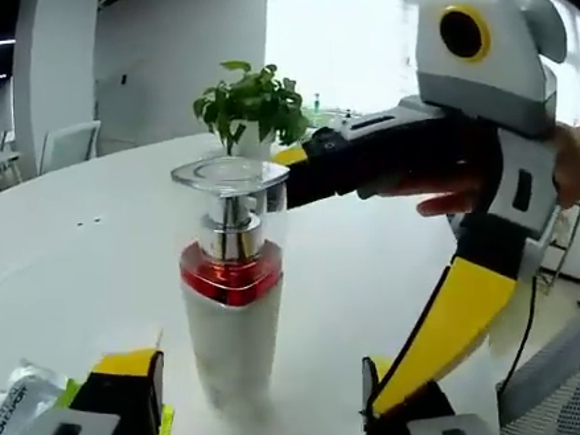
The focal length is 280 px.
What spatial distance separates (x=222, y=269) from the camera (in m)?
0.105

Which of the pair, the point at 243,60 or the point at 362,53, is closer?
the point at 362,53

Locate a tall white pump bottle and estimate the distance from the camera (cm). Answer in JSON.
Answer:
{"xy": [230, 314], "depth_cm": 10.4}

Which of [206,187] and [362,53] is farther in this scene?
[362,53]

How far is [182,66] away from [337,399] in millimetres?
2995

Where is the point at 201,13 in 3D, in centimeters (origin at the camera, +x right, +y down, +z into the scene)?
(-82.1, -207.0, 215.9)

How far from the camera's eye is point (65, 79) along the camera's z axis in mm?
1774

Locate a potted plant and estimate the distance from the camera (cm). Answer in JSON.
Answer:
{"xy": [254, 109], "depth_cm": 79.0}

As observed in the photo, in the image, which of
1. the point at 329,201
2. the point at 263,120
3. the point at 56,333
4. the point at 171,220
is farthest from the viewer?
the point at 263,120

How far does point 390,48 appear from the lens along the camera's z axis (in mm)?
1902

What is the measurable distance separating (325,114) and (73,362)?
173.6 centimetres

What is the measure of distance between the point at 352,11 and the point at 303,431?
2.622 m

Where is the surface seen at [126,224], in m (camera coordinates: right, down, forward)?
(-0.273, 0.008, 0.410)

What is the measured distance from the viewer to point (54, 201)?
47.9cm

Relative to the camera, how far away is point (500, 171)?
0.285 feet

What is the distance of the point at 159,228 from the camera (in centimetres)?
40.8

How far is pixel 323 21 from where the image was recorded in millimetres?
1973

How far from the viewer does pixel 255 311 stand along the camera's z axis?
11.0 cm

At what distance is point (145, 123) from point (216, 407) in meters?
3.225

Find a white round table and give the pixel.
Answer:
[19,275]
